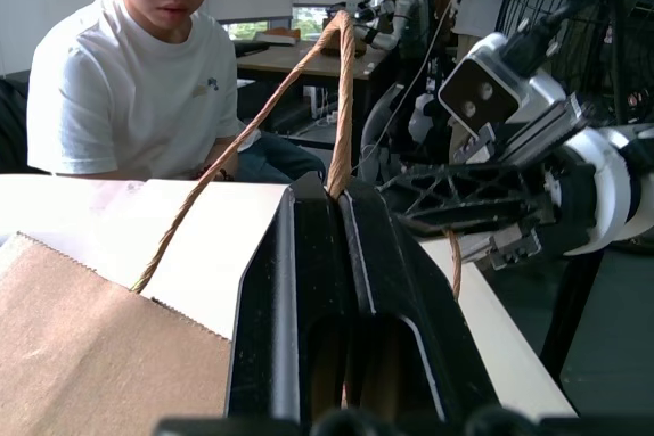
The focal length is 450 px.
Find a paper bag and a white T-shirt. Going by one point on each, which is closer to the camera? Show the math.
Paper bag: pixel (42, 347), depth ≈ 11.7 cm
White T-shirt: pixel (123, 100), depth ≈ 82.4 cm
Comparison: 11.7 < 82.4
Closer to the camera: paper bag
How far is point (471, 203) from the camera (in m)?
0.187
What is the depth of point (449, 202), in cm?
18.4
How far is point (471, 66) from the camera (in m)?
0.235
